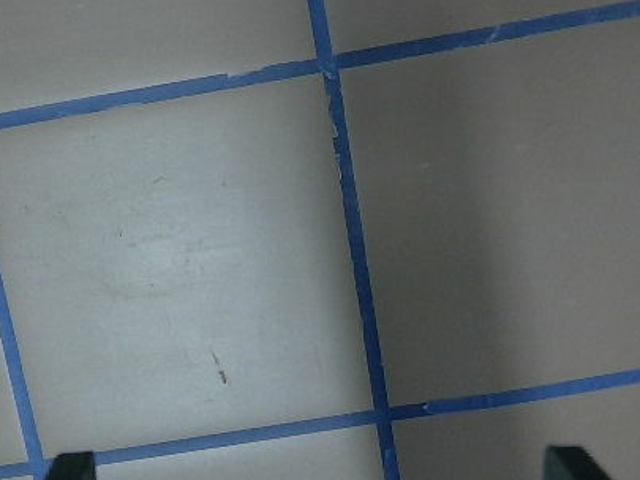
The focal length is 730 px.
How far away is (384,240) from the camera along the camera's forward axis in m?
0.485

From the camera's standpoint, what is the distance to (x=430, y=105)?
1.532ft

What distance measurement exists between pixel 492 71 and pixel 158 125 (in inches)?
8.39

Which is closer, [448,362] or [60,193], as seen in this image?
[60,193]

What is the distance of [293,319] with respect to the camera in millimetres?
493

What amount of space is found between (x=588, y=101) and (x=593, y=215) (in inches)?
2.88

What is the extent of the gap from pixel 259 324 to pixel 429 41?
0.699 ft

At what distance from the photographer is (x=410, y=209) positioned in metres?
0.481

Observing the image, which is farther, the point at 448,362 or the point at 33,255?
the point at 448,362

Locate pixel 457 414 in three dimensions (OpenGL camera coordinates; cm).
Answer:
(9.2, -11.8, -51.3)

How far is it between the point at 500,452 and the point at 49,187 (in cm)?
35.2

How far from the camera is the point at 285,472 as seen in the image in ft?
1.691

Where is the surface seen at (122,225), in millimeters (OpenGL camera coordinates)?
(-129, 10, -472)

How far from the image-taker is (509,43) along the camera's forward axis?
1.515 ft

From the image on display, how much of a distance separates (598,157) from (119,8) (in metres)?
0.317

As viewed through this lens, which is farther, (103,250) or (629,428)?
(629,428)

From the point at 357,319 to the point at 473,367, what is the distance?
0.276 feet

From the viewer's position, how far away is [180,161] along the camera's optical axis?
0.466 metres

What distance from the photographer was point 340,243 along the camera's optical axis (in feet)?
1.586

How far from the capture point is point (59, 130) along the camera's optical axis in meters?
0.457

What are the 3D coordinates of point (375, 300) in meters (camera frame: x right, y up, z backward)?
(0.036, -0.040, -0.493)
